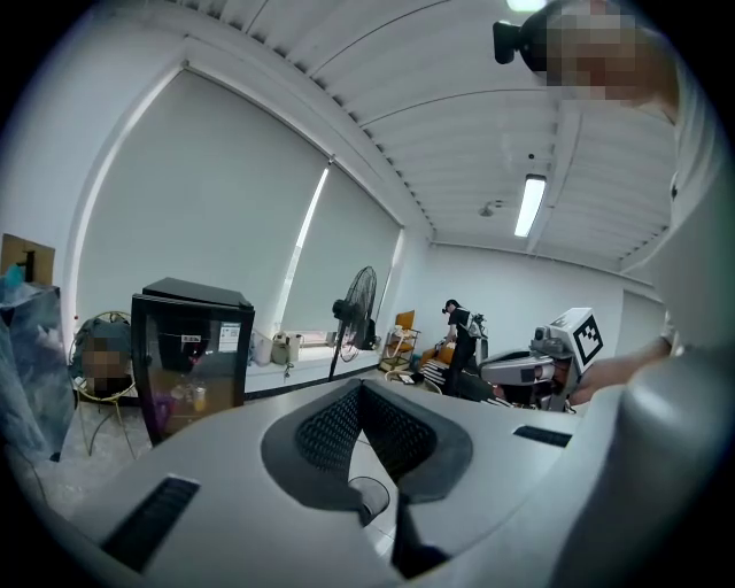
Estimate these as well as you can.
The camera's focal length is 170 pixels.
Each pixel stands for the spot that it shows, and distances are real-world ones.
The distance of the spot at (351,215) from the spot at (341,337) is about 147 cm.
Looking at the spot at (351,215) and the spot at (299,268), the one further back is the spot at (351,215).
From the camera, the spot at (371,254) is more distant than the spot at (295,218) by 96 cm.
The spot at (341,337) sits 142 cm from the camera.
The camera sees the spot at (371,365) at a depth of 276 cm.
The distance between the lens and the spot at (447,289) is 329 cm.
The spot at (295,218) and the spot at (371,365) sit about 241 cm from each other.
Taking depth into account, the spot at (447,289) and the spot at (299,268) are 285 cm apart.
